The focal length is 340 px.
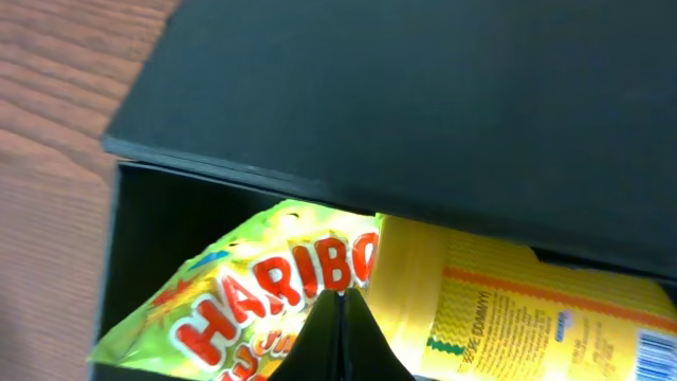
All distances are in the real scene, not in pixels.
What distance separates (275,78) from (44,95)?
17.6 cm

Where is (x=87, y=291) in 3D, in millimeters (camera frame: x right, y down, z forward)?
(-144, 60, 198)

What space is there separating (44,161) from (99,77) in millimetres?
60

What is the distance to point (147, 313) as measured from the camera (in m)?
0.11

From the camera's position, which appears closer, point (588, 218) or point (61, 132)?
point (588, 218)

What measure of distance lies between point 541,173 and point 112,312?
12.8 centimetres

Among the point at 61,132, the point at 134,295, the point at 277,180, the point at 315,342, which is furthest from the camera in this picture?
the point at 61,132

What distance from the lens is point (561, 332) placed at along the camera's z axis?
0.306ft

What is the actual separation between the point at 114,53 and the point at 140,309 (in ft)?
0.47

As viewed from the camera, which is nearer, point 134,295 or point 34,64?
point 134,295

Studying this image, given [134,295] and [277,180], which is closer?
[277,180]

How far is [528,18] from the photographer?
105 mm

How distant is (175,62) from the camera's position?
107 millimetres

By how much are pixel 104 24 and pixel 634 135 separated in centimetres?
23.6

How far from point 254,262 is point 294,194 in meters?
0.05

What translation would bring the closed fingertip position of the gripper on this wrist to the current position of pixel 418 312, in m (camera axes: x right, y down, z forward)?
(0.024, 0.000, 0.002)

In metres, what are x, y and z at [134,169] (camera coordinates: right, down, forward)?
(-0.061, -0.006, 0.103)

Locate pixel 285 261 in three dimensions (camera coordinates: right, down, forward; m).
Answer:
(-0.019, 0.027, 0.128)

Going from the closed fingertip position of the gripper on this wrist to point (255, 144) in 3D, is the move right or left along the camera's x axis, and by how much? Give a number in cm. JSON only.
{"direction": "left", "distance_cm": 2.1}

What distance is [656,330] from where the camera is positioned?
92 mm

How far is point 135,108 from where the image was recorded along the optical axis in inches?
3.97

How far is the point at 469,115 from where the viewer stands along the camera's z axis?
0.09m

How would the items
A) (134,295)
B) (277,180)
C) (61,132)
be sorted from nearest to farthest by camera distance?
(277,180)
(134,295)
(61,132)

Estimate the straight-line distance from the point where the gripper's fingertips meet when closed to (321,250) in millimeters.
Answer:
36

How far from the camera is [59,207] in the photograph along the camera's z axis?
197 mm

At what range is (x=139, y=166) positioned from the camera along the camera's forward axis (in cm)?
10.1

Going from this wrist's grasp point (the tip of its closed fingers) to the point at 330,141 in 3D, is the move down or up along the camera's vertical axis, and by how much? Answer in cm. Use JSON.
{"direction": "up", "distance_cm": 4.7}
